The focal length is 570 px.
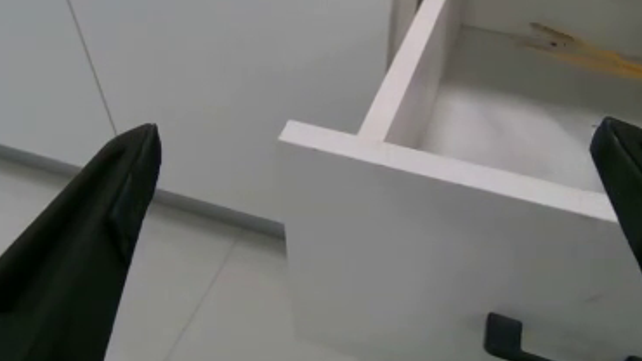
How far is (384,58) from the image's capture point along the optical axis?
21.96 inches

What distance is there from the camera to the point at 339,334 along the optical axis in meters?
0.414

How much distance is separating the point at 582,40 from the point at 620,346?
0.432 meters

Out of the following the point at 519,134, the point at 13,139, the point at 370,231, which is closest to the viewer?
the point at 370,231

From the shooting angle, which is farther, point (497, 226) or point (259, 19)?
point (259, 19)

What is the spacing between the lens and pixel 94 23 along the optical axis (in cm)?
66.1

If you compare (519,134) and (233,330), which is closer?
(519,134)

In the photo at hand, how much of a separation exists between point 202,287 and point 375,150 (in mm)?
591

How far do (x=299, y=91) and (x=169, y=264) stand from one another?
0.383 metres

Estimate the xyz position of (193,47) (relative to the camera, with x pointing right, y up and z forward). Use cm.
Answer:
(-14.1, 14.7, 63.2)

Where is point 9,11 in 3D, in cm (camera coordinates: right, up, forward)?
(-37.8, 20.6, 69.5)

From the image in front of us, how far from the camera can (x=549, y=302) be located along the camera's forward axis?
31.9 cm

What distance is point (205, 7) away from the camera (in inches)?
23.26

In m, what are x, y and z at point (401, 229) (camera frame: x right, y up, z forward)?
(0.047, -0.029, 0.321)

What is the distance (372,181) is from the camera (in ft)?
1.003

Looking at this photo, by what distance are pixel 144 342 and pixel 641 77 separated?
706 mm

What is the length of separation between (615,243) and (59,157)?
795mm

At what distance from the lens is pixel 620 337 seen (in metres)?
0.316

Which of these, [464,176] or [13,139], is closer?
[464,176]

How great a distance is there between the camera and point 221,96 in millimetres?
665

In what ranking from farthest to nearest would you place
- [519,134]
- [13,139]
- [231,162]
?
[13,139], [231,162], [519,134]

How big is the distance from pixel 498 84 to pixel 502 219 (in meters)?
0.358

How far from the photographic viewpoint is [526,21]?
65.0 cm
